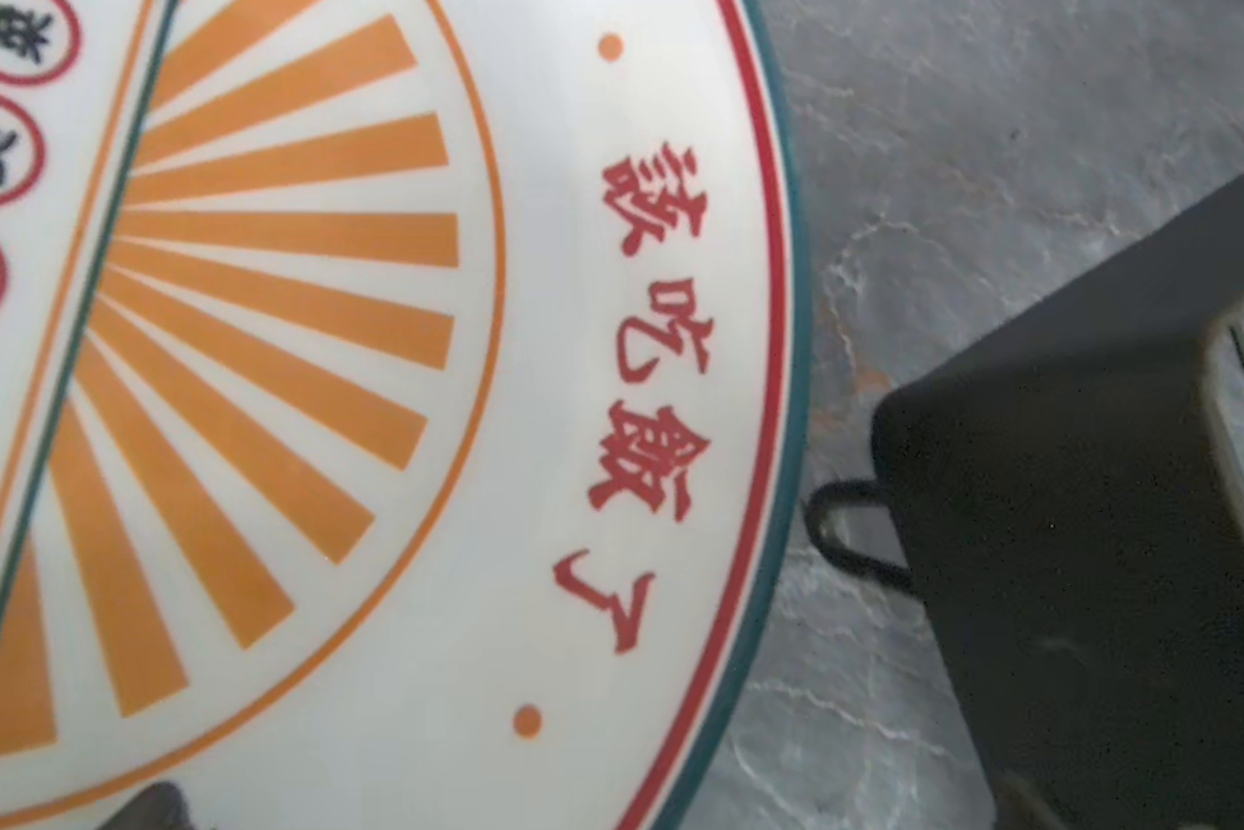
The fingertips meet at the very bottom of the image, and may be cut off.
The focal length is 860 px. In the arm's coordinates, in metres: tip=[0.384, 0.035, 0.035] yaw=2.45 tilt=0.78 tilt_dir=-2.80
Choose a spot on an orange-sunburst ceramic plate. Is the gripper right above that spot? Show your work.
Orange-sunburst ceramic plate: pixel (91, 328)
Spot straight below the gripper: (515, 773)
Gap right in the image ≈ -0.053 m
Gap up in the image ≈ 0.053 m
Image right, in the arm's axes = (cos(yaw), sin(yaw)) = (cos(2.45), sin(2.45)) = (-0.770, 0.638)
Image up, in the arm's axes = (-sin(yaw), cos(yaw)) = (-0.638, -0.770)
Move = gap right × image right + gap up × image up = -0.053 × (-0.770, 0.638) + 0.053 × (-0.638, -0.770) = (0.007, -0.075) m
New position = tip + move = (0.384, 0.035) + (0.007, -0.075) = (0.391, -0.040) m
Length of the move = √(0.007² + (-0.075)²) = 0.075 m
Lined up (within 0.02 m)? 0.075 ≥ 0.02, so no
